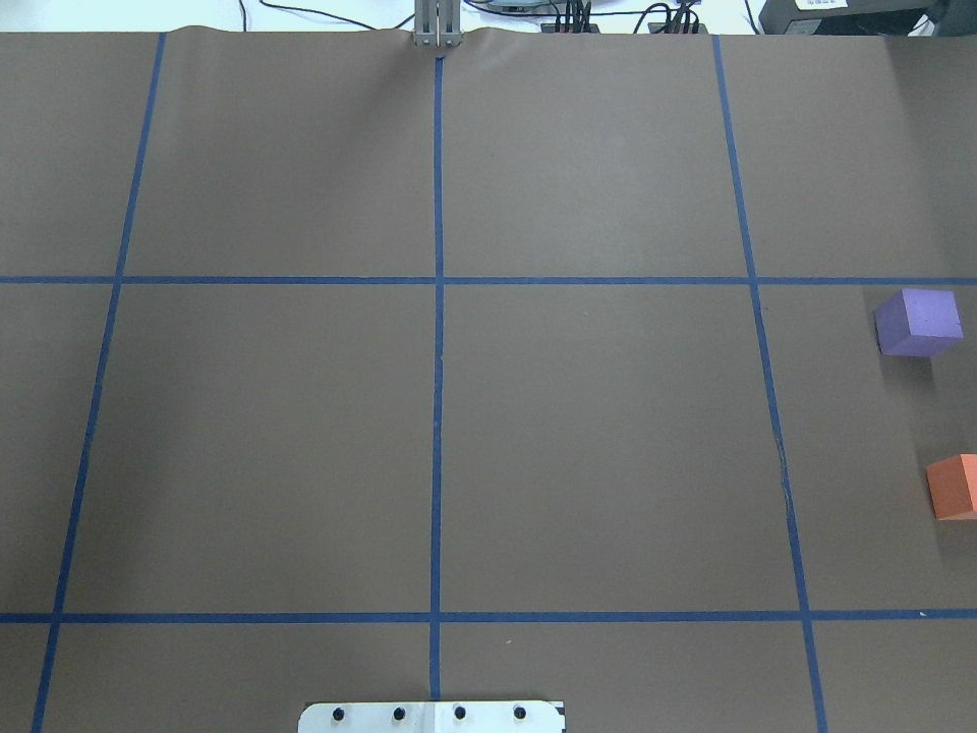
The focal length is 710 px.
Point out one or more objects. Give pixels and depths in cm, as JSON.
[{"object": "white metal base plate", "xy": [438, 717], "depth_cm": 70.5}, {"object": "black background equipment", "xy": [949, 18], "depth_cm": 114.7}, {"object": "purple foam block", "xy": [914, 322], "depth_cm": 82.1}]
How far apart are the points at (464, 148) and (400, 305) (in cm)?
25.4
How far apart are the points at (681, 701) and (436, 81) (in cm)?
85.0
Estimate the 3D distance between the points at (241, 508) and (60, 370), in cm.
28.9
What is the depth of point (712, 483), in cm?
81.6
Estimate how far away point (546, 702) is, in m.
0.72
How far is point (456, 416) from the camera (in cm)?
83.3
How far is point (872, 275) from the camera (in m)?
0.91
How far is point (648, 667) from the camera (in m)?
0.74
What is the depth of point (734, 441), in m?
0.83
